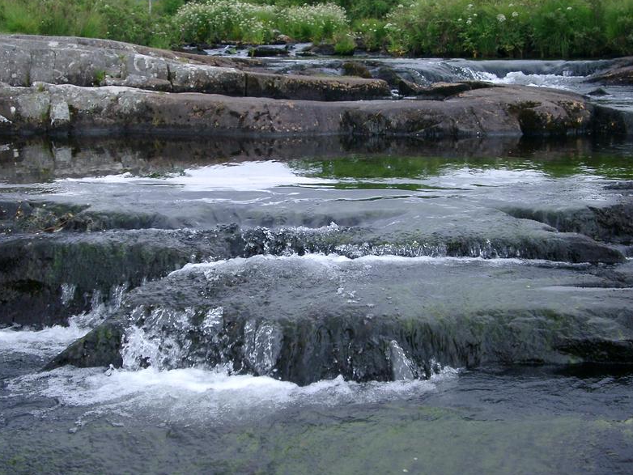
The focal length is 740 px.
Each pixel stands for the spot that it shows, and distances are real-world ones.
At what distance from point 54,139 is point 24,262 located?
18.0ft

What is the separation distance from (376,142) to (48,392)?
677 cm

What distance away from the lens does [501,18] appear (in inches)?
781

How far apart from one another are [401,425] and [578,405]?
84 cm

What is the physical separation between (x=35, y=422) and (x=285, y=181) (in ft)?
13.5

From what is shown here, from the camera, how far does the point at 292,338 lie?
3.88 m

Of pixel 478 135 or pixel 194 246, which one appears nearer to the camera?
pixel 194 246

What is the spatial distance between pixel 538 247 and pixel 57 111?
25.1ft

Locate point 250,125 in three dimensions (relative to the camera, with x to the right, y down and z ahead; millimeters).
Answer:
(-907, -1535, 10227)

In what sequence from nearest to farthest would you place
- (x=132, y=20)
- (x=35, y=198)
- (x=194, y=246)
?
1. (x=194, y=246)
2. (x=35, y=198)
3. (x=132, y=20)

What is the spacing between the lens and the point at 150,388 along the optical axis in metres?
3.76

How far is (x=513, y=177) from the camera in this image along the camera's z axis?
23.9 ft

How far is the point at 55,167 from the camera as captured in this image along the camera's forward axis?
7.91 metres

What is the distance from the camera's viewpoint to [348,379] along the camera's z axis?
12.3 feet

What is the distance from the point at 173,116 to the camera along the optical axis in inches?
408

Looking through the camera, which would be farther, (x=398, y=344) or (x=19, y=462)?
(x=398, y=344)

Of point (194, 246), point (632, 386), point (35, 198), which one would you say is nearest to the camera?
point (632, 386)

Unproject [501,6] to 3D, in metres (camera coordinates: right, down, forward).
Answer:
(5.21, -6.52, 20.97)

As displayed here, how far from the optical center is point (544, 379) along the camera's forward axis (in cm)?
372

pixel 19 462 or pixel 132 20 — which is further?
pixel 132 20

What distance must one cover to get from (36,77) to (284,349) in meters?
8.54

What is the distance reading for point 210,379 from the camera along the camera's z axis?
12.6ft

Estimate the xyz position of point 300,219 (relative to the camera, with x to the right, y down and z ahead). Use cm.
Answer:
(-12, -14, 574)
